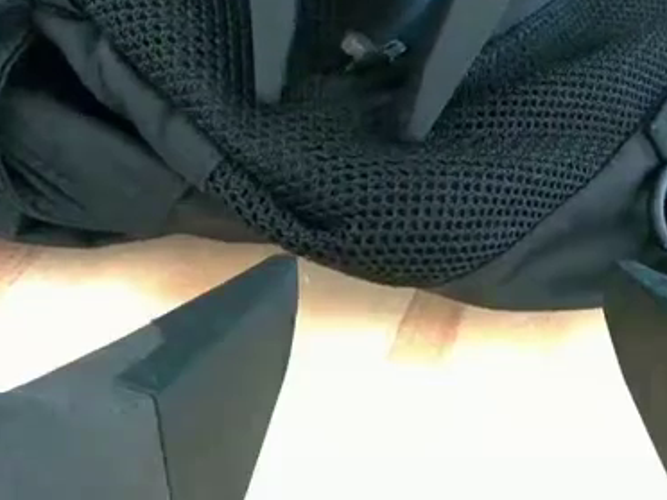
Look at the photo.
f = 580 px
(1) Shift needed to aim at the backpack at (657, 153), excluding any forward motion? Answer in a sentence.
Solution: To center the backpack on the tool axis, the gripper moves 2.5 inches to the right and 0.3 inches up.
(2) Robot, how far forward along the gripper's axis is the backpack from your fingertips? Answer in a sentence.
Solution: Along the gripper's pointing direction, the backpack lies ahead of the fingertips by 2.5 inches.
